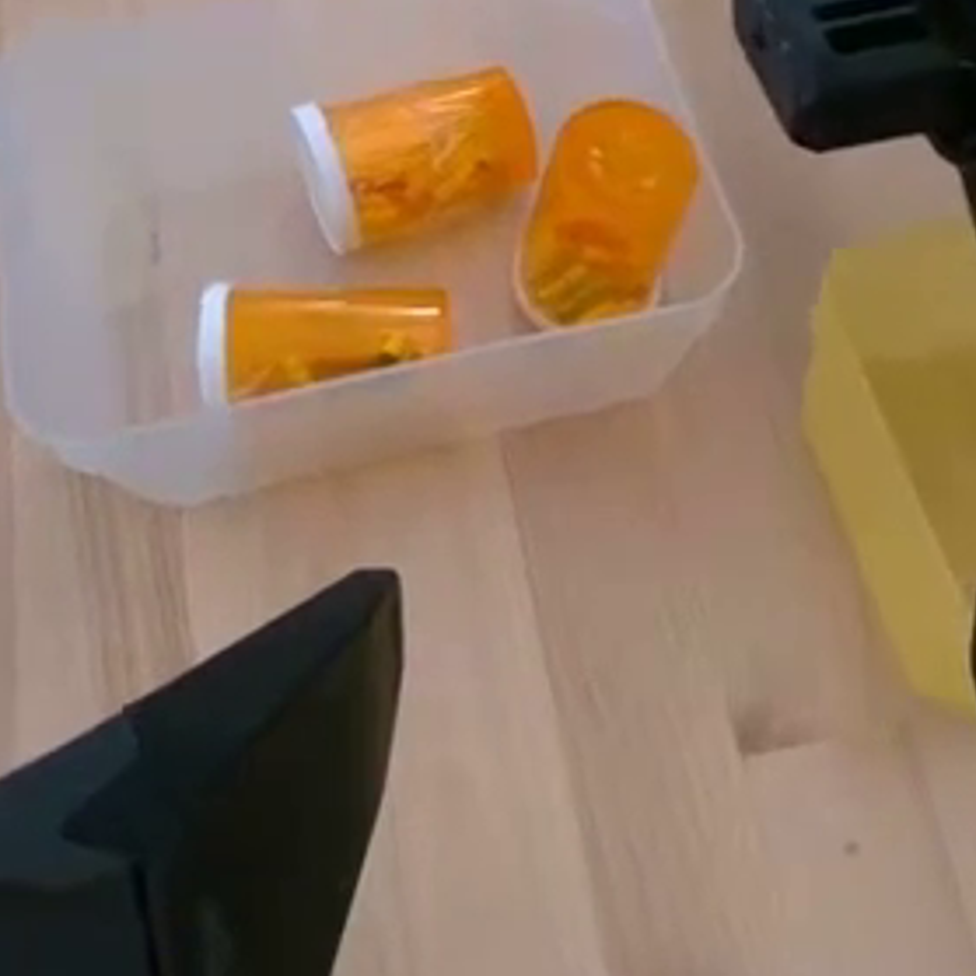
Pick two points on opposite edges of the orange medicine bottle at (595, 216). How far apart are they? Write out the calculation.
Actual size ≈ 3.9 cm
Edge pixels: (541, 197), (673, 243)
Size in the image = sqrt((673 - 541)^2 + (243 - 197)^2) = 140 px
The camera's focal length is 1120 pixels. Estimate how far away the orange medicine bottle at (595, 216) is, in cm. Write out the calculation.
Depth = focal length * actual size / size in the image = 1120 * 3.9 / 140 = 31.2 cm
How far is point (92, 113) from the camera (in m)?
0.342
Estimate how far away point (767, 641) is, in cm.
32.3
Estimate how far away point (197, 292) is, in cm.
35.9
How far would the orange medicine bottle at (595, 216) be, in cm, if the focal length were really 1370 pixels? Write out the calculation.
Depth = focal length * actual size / size in the image = 1370 * 3.9 / 140 = 38.2 cm
